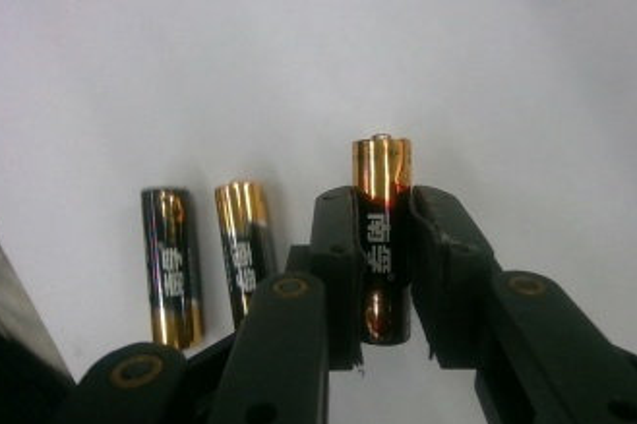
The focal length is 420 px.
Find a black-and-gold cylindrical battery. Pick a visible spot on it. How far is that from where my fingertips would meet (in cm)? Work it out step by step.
Where the fingertips would meet: pixel (385, 256), depth ~ 11.2 cm
Black-and-gold cylindrical battery: pixel (382, 153), depth ~ 9.1 cm
Ahead = object depth - fingertip depth = 9.1 - 11.2 = -2.1 cm
Right of the fingertips ~ -0.2 cm
Down from the fingertips ~ -2.3 cm
Total distance = sqrt(ahead**2 + right**2 + down**2) = sqrt((-2.1)**2 + (-0.2)**2 + (-2.3)**2) = 3.1 cm
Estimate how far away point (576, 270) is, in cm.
12.1
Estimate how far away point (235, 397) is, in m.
0.051
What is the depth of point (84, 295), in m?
0.142
